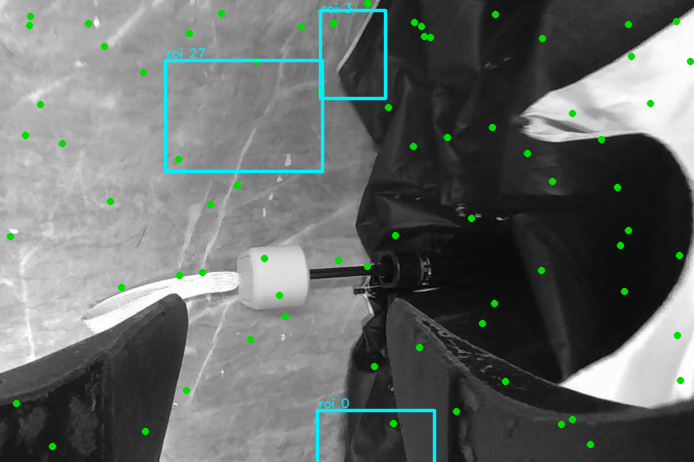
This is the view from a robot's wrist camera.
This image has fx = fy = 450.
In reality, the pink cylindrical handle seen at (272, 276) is 0.036 metres wide.
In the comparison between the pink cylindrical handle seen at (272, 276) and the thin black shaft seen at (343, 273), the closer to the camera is the pink cylindrical handle.
